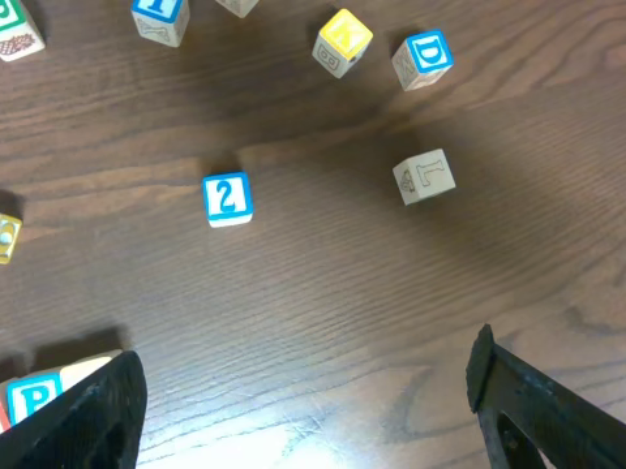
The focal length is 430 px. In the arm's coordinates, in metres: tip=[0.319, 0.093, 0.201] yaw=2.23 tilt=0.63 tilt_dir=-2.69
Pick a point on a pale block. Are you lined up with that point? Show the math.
Pale block: at (1, 20)
Spot straight below the gripper: (259, 335)
Error right in the image ≈ -0.170 m
Error up in the image ≈ 0.197 m
Image right, in the arm's axes = (cos(yaw), sin(yaw)) = (cos(2.23), sin(2.23)) = (-0.612, 0.790)
Image up, in the arm's axes = (-sin(yaw), cos(yaw)) = (-0.790, -0.612)
Move = error right × image right + error up × image up = -0.170 × (-0.612, 0.790) + 0.197 × (-0.790, -0.612) = (-0.052, -0.255) m
Target = tip + move = (0.319, 0.093) + (-0.052, -0.255) = (0.267, -0.162) m
Distance to move = √((-0.052)² + (-0.255)²) = 0.260 m
Lined up (within 0.02 m)? 0.260 ≥ 0.02, so no
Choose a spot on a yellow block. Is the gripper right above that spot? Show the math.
Yellow block: at (344, 31)
Spot straight below the gripper: (259, 335)
Error right in the image ≈ 0.055 m
Error up in the image ≈ 0.216 m
Image right, in the arm's axes = (cos(yaw), sin(yaw)) = (cos(2.23), sin(2.23)) = (-0.612, 0.790)
Image up, in the arm's axes = (-sin(yaw), cos(yaw)) = (-0.790, -0.612)
Move = error right × image right + error up × image up = 0.055 × (-0.612, 0.790) + 0.216 × (-0.790, -0.612) = (-0.204, -0.089) m
Target = tip + move = (0.319, 0.093) + (-0.204, -0.089) = (0.115, 0.004) m
Distance to move = √((-0.204)² + (-0.089)²) = 0.223 m
Lined up (within 0.02 m)? 0.223 ≥ 0.02, so no
